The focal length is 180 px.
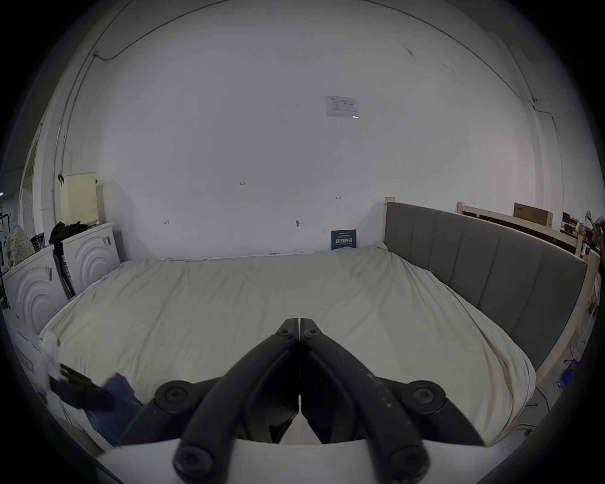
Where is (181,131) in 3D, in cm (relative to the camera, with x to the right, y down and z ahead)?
(-85.8, -78.4, 90.7)

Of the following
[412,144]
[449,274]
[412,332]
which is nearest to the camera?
[412,332]

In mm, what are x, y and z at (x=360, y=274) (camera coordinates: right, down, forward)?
(259, 143, 769)

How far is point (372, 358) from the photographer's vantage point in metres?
0.353

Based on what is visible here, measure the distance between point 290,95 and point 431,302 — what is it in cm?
134.2

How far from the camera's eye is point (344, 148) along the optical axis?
1040 mm

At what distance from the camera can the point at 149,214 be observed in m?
1.052

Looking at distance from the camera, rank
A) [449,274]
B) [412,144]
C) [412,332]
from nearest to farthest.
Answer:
1. [412,332]
2. [449,274]
3. [412,144]

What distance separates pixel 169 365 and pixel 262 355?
48.5 cm

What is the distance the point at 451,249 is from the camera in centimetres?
52.3

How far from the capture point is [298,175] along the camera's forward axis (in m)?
1.074

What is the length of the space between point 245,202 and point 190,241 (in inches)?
20.10

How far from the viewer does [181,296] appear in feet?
2.013

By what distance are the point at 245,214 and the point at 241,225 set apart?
8.0 centimetres

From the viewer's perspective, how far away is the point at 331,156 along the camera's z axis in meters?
1.052

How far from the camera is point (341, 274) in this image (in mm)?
785

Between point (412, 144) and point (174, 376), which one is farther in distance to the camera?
point (412, 144)

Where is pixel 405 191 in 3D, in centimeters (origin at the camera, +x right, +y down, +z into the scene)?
(74.8, -37.3, 113.8)

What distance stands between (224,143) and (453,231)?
51.66 inches

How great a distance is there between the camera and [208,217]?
3.613ft

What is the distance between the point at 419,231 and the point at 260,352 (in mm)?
875

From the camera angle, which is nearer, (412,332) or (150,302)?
(412,332)

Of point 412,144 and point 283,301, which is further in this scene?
point 412,144
